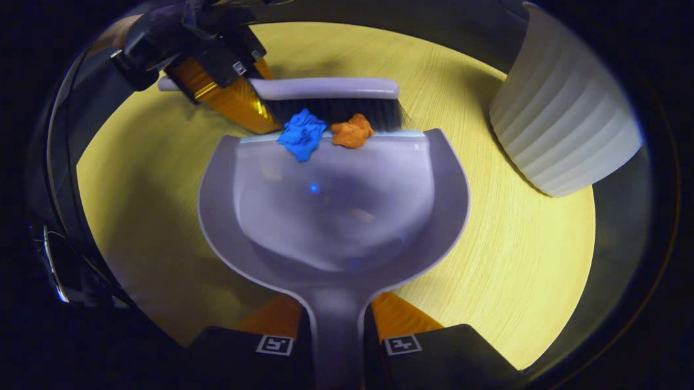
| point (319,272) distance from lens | 0.146 metres. |
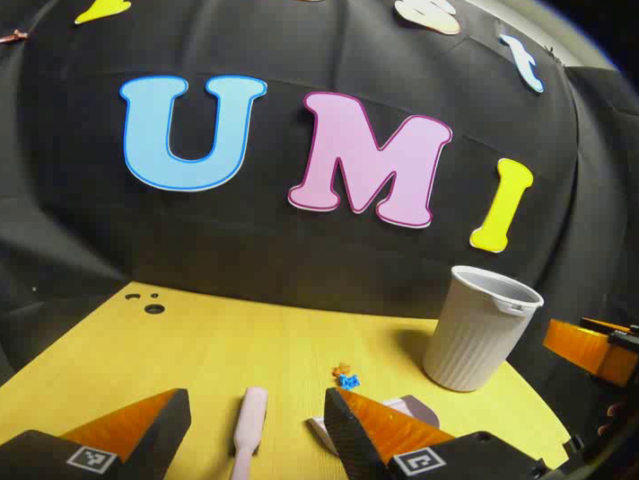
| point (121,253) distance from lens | 0.645 metres. |
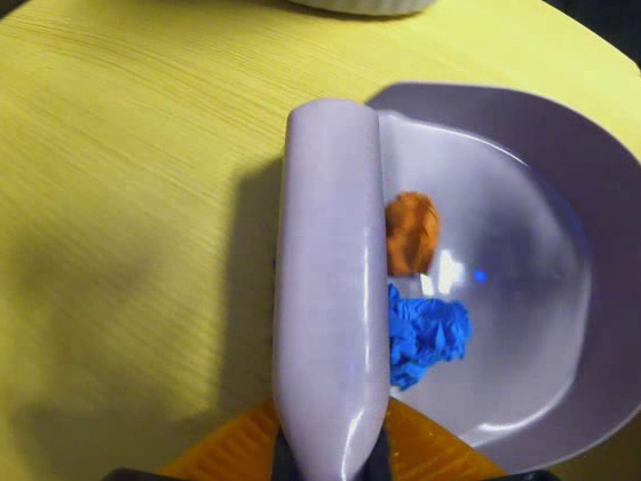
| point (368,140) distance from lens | 0.131 metres. |
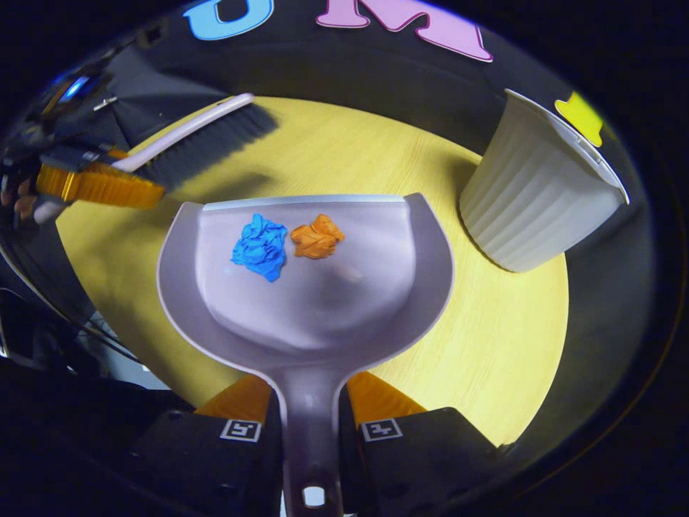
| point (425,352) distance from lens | 0.159 metres. |
